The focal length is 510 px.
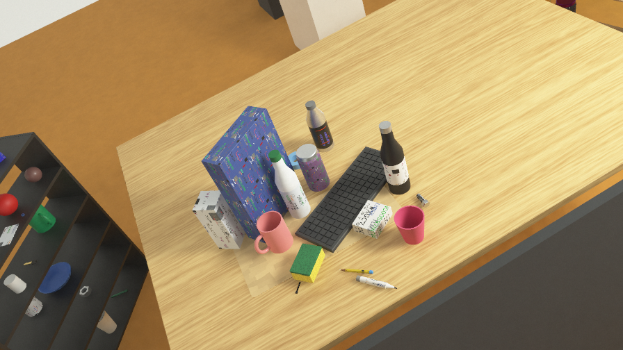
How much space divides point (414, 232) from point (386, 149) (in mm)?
221

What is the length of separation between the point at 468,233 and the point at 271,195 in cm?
52.0

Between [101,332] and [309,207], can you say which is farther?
[101,332]

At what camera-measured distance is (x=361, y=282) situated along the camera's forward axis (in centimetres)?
122.3

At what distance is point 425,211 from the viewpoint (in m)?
1.320

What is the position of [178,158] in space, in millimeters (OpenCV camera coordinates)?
(-468, -57, 1780)

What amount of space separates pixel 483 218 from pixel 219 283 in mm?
702

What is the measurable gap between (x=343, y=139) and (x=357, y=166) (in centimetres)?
15.4

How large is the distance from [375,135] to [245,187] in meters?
0.495

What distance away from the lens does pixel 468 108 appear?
5.039ft

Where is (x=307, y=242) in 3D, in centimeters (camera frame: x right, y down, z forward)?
(-1.0, 18.0, 135.9)

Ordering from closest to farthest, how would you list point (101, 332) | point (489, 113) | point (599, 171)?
point (599, 171) → point (489, 113) → point (101, 332)

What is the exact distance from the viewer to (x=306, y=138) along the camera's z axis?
165.7 centimetres

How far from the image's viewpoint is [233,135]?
1.247 m

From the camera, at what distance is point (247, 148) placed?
1254 millimetres

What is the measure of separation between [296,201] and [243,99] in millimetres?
684

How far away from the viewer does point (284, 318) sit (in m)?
1.221

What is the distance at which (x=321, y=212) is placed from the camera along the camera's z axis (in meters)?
1.395

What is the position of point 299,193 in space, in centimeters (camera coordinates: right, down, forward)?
(-3.3, 5.0, 136.7)

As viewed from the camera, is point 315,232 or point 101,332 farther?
point 101,332

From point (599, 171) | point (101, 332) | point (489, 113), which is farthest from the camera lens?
point (101, 332)

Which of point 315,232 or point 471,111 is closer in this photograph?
point 315,232

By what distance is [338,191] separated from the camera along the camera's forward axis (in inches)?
56.30
